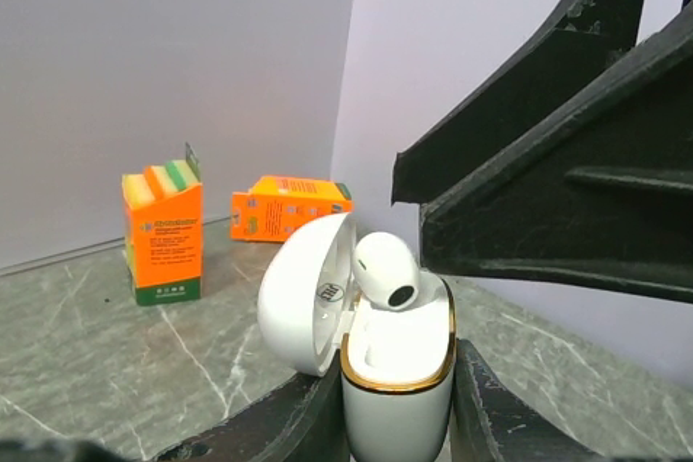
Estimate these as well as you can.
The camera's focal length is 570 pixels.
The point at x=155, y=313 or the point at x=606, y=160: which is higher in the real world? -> point at x=606, y=160
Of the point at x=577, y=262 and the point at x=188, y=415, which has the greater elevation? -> point at x=577, y=262
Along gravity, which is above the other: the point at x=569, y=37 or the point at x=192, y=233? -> point at x=569, y=37
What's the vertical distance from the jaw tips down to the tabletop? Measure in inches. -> 11.4
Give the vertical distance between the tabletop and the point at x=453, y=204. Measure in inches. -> 13.1
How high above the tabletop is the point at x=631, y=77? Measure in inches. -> 14.4
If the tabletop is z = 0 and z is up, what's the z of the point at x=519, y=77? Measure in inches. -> 13.9
